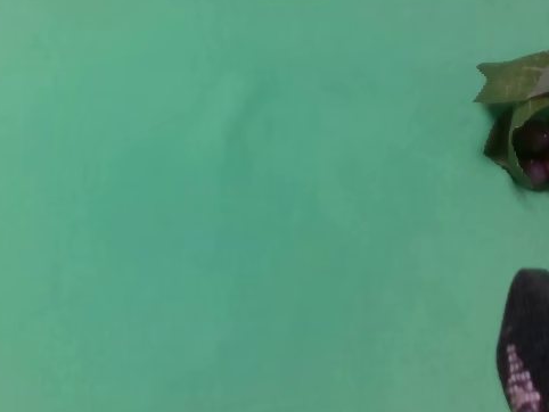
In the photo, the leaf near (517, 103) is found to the right of the gripper.
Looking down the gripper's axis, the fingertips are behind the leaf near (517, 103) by 26.1 centimetres.
